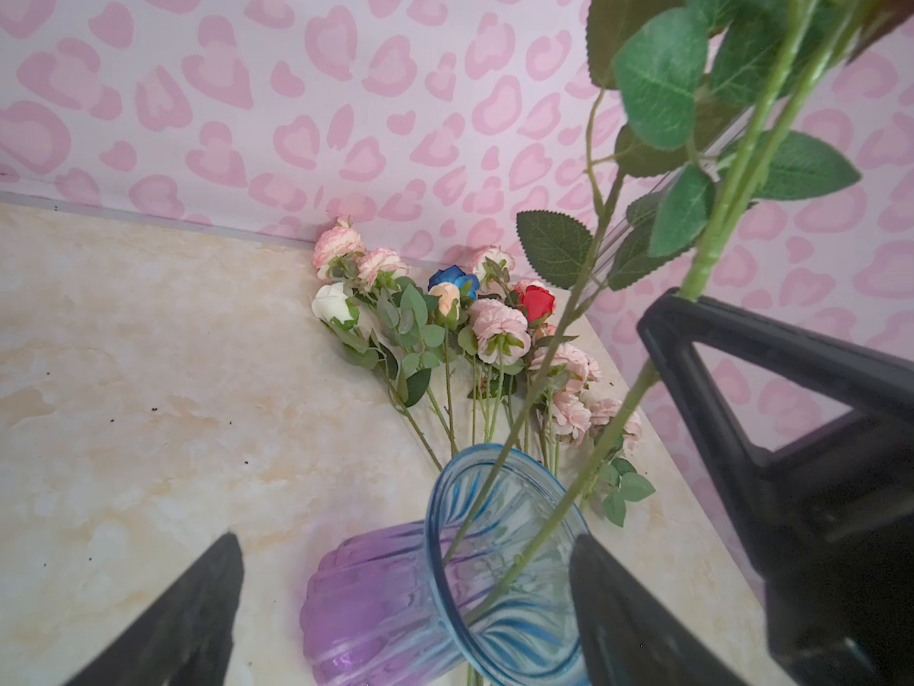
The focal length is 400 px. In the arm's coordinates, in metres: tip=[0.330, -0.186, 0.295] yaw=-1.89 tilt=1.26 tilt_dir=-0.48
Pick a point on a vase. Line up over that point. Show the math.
Vase: at (388, 605)
Going straight down, the gripper lands at: (220, 677)
Offset right in the picture ≈ 0.071 m
Offset up in the picture ≈ 0.024 m
Picture right, in the arm's axes = (cos(yaw), sin(yaw)) = (cos(-1.89), sin(-1.89)) = (-0.314, -0.949)
Picture up, in the arm's axes = (-sin(yaw), cos(yaw)) = (0.949, -0.314)
Move = offset right × picture right + offset up × picture up = 0.071 × (-0.314, -0.949) + 0.024 × (0.949, -0.314) = (0.000, -0.075) m
New position = tip + move = (0.330, -0.186) + (0.000, -0.075) = (0.330, -0.261) m
Length of the move = √(0.000² + (-0.075)²) = 0.075 m
Lined up already (within 0.02 m)? 0.075 ≥ 0.02, so no
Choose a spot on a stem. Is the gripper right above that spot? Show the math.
Stem: at (510, 578)
Going straight down, the gripper lands at: (220, 677)
Offset right in the picture ≈ 0.110 m
Offset up in the picture ≈ 0.027 m
Picture right, in the arm's axes = (cos(yaw), sin(yaw)) = (cos(-1.89), sin(-1.89)) = (-0.314, -0.949)
Picture up, in the arm's axes = (-sin(yaw), cos(yaw)) = (0.949, -0.314)
Move = offset right × picture right + offset up × picture up = 0.110 × (-0.314, -0.949) + 0.027 × (0.949, -0.314) = (-0.009, -0.113) m
New position = tip + move = (0.330, -0.186) + (-0.009, -0.113) = (0.321, -0.299) m
Length of the move = √((-0.009)² + (-0.113)²) = 0.113 m
Lined up (within 0.02 m)? 0.113 ≥ 0.02, so no
